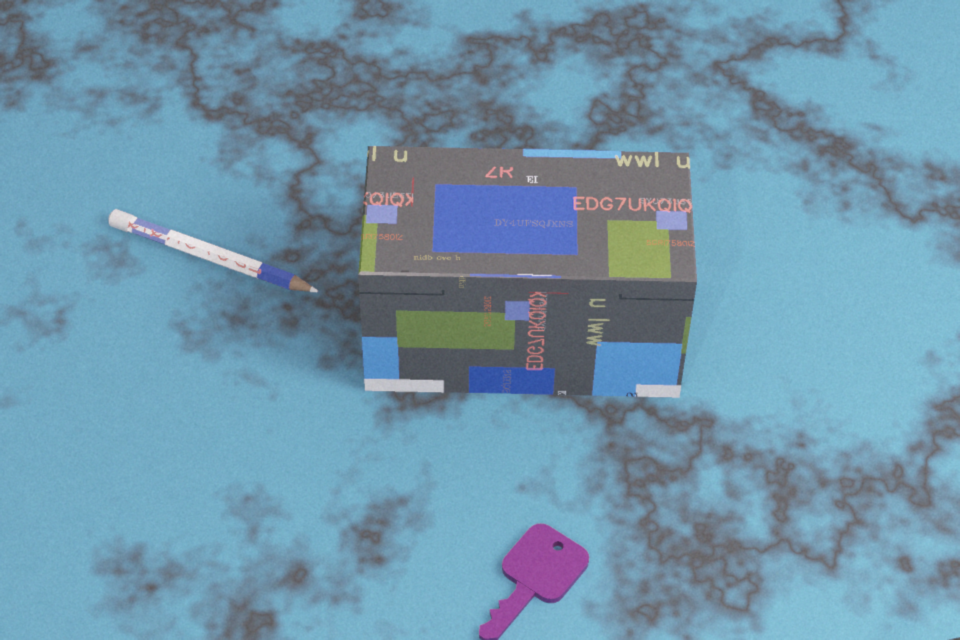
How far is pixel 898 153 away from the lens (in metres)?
0.828

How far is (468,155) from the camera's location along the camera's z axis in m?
0.728

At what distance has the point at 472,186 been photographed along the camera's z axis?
28.28 inches

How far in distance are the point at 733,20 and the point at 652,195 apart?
189 millimetres

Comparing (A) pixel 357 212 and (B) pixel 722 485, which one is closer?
(B) pixel 722 485

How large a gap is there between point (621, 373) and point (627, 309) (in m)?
0.039

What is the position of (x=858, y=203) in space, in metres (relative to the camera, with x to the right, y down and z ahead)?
(0.156, -0.048, 0.810)

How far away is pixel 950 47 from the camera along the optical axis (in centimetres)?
86.7

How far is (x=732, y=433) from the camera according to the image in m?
0.739

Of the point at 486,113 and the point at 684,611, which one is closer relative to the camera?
the point at 684,611

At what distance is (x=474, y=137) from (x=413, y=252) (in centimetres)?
14.4

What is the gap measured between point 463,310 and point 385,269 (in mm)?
34

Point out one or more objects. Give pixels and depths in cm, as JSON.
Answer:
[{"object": "key", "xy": [536, 574], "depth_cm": 69.6}, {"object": "pencil", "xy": [207, 251], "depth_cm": 78.2}]

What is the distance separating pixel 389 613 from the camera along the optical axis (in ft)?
2.264

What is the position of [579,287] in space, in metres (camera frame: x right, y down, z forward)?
(0.035, -0.012, 0.696)

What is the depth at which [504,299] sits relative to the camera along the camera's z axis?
70.3cm

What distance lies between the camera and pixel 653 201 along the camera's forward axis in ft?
2.345

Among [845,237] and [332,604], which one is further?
[845,237]
